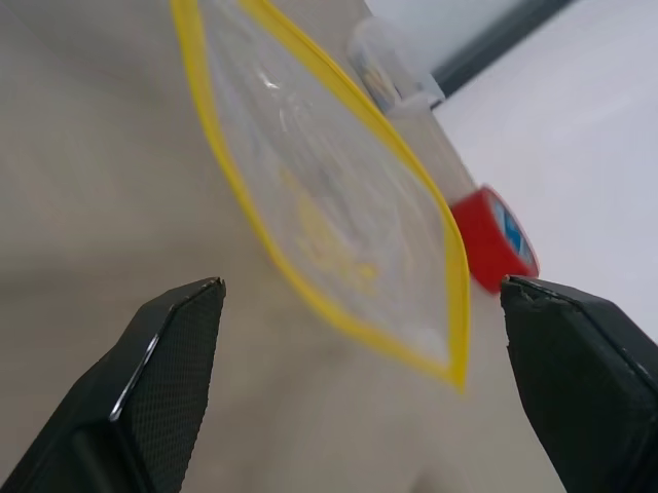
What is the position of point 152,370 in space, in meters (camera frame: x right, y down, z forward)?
(-0.027, 0.019, 0.062)

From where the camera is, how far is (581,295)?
0.251ft

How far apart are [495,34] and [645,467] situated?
816 millimetres

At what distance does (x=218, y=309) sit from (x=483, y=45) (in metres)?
0.792

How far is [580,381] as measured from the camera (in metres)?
0.067

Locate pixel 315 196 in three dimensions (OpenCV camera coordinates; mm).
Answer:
(-6, -29, 243)

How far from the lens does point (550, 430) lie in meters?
0.076

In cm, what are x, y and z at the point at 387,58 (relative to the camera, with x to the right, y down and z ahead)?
(7.4, -22.3, 47.6)

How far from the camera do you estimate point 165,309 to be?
0.238 ft

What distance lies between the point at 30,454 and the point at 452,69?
83.2 cm

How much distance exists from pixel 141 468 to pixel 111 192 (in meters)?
0.108

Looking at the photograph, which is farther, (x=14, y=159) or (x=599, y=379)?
(x=14, y=159)

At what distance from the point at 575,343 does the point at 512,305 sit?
0.96 inches

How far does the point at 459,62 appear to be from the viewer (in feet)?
2.447

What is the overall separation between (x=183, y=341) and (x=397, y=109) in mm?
389

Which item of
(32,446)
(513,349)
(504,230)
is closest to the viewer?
(32,446)

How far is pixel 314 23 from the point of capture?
399mm

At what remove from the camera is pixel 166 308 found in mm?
73

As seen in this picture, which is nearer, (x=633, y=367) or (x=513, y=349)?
(x=633, y=367)

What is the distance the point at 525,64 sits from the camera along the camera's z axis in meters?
0.718

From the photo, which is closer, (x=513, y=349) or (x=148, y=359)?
(x=148, y=359)

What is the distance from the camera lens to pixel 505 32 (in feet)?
2.303

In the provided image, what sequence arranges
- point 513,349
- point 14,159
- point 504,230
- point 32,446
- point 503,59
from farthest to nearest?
point 503,59 > point 504,230 > point 14,159 > point 513,349 > point 32,446
